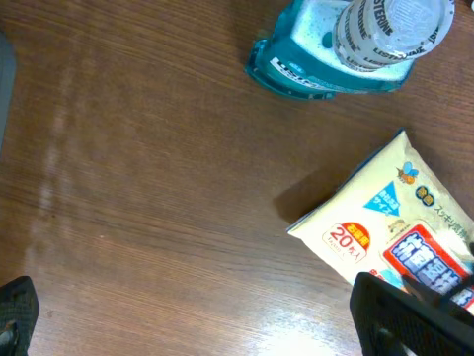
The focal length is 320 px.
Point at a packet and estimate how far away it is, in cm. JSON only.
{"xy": [391, 228], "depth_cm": 28.4}
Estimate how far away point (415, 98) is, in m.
0.293
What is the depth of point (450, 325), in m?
0.063
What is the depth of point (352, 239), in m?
0.287
